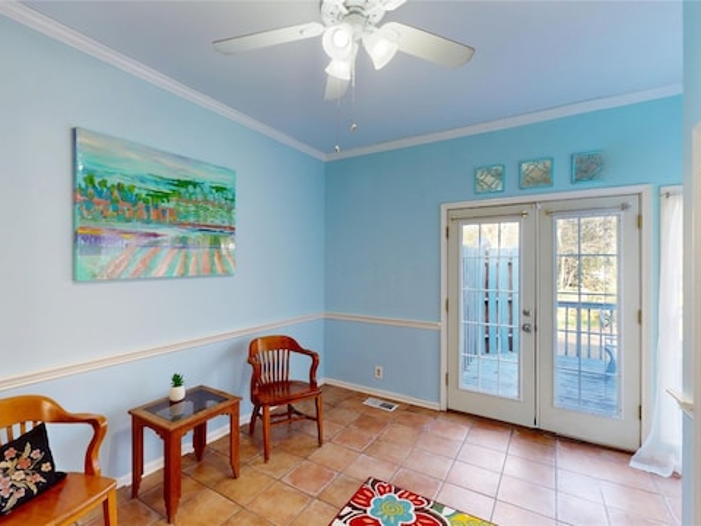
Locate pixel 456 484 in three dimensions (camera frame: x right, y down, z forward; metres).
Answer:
(0.66, 1.41, 2.29)

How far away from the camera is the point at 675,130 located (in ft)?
8.81

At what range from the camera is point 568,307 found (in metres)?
2.98

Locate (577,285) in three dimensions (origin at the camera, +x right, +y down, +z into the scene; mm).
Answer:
(1790, 179, 2960)

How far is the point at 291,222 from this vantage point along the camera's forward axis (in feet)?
11.5

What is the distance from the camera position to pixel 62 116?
5.83ft

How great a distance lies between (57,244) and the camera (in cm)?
177

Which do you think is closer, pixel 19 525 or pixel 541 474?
pixel 19 525

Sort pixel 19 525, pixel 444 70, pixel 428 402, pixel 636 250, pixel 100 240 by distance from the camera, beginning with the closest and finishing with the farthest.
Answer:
pixel 19 525
pixel 100 240
pixel 444 70
pixel 636 250
pixel 428 402

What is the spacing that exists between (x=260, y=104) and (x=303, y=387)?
226cm

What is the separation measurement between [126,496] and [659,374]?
3.62 metres

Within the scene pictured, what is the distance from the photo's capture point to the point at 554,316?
302cm

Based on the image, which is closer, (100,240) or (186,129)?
(100,240)

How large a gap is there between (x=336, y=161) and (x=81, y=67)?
251 cm

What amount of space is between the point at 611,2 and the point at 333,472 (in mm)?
3039

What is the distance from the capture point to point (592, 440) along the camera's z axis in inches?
114

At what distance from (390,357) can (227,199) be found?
2.26 meters

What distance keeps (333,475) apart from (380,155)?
9.62ft

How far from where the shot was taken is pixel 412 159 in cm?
355

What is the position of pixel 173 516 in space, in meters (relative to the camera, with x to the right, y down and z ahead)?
(-0.97, 1.36, 1.80)

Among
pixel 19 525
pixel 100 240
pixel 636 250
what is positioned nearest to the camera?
pixel 19 525

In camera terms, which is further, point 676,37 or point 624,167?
point 624,167

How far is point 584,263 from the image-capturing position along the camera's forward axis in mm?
2930
